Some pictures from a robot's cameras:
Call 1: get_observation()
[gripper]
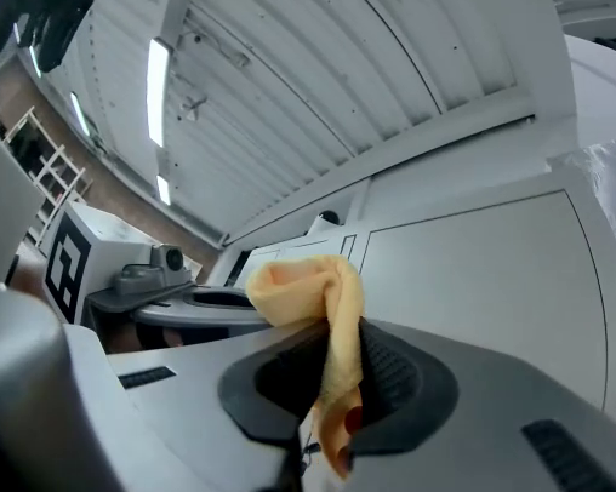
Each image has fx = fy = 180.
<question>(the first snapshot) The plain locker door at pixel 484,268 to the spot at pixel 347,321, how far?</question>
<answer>14.3 cm</answer>
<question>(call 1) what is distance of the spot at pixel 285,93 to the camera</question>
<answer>109.5 cm</answer>
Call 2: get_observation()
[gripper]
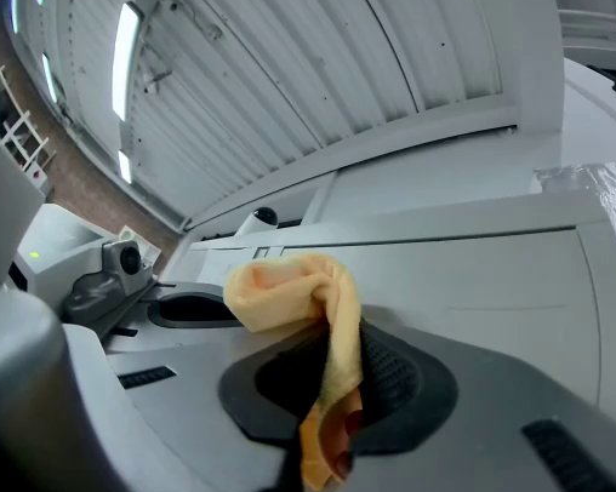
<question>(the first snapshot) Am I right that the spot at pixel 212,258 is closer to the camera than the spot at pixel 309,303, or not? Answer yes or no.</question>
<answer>No</answer>
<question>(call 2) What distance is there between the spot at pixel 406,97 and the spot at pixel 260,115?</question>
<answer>107.2 cm</answer>
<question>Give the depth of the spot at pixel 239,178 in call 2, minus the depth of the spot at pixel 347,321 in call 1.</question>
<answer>203.6 cm</answer>
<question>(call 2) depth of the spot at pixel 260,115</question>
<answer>123.7 cm</answer>
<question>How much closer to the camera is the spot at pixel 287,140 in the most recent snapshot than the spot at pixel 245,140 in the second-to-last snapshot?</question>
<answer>31.6 cm</answer>
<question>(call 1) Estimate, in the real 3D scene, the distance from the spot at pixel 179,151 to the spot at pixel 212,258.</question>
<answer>347.4 cm</answer>
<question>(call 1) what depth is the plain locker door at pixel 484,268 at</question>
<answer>12.3 cm</answer>
